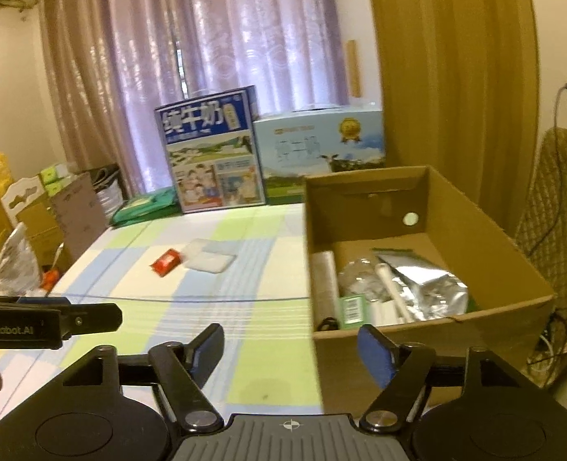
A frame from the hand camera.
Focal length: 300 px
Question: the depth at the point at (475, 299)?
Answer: About 33.7 centimetres.

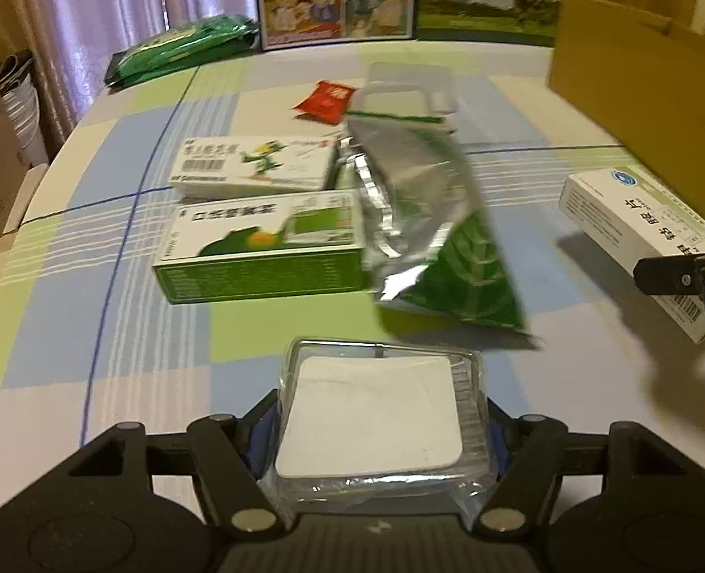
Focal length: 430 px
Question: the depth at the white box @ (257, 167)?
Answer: About 26.5 centimetres.

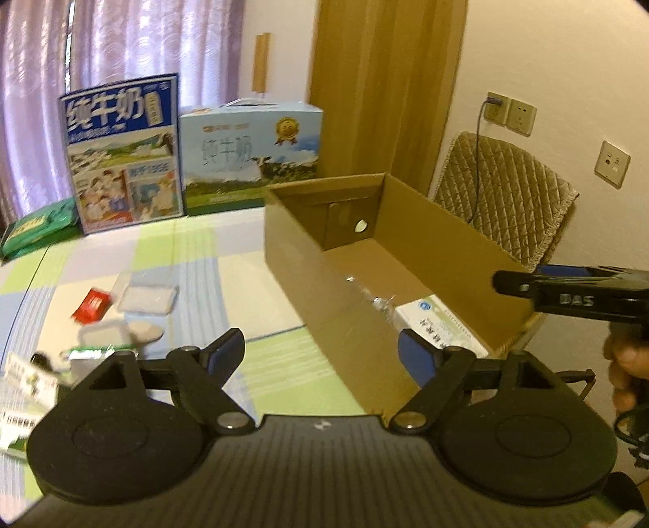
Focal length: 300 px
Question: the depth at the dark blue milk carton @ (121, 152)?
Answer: About 41.9 centimetres.

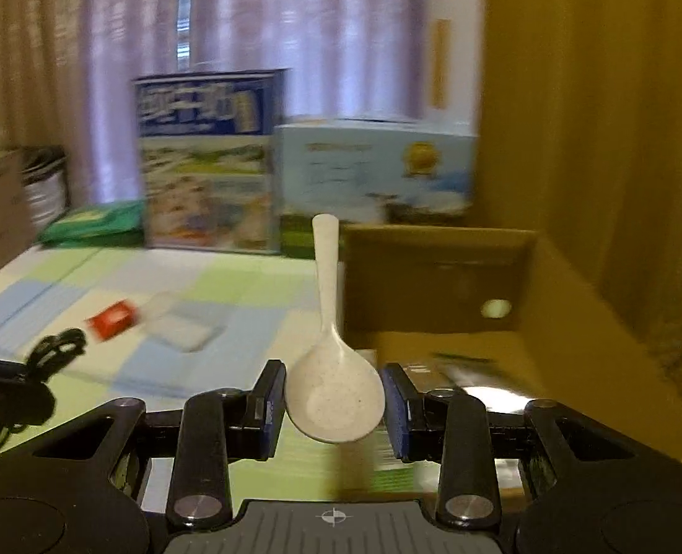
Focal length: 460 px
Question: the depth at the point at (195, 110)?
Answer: About 61.0 centimetres.

